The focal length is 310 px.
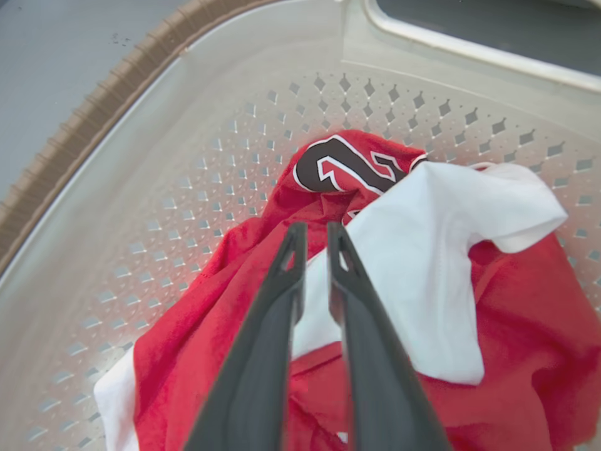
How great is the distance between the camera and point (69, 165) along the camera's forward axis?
0.102 meters

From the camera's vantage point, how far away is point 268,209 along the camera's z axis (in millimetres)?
200

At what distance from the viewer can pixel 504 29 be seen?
0.271 metres

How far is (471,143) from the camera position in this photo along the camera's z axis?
149 millimetres

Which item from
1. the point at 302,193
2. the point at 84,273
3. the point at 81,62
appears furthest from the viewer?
the point at 81,62

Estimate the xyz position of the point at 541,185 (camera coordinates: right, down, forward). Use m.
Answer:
(0.102, -0.017, 0.124)

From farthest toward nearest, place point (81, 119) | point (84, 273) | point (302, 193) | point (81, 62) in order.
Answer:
point (81, 62)
point (302, 193)
point (84, 273)
point (81, 119)

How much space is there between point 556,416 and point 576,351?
0.032 meters

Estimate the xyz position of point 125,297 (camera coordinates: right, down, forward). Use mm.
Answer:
(-81, 33, 144)

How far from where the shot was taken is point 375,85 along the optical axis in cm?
14.3

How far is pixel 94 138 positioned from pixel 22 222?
1.38 inches

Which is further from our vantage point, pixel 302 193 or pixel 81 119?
pixel 302 193

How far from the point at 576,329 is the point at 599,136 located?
0.294 ft

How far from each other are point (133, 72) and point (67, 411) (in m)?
0.146

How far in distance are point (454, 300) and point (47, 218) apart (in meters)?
0.161

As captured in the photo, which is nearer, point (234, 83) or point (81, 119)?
point (81, 119)

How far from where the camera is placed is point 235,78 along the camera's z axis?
0.132 metres

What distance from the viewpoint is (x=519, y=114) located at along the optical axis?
0.121 meters

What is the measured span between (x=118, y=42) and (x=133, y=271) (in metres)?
0.341

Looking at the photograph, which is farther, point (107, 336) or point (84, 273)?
point (107, 336)

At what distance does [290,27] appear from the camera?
0.401ft

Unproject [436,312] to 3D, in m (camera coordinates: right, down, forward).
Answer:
(0.059, 0.037, 0.132)

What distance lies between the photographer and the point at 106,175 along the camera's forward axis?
0.370ft
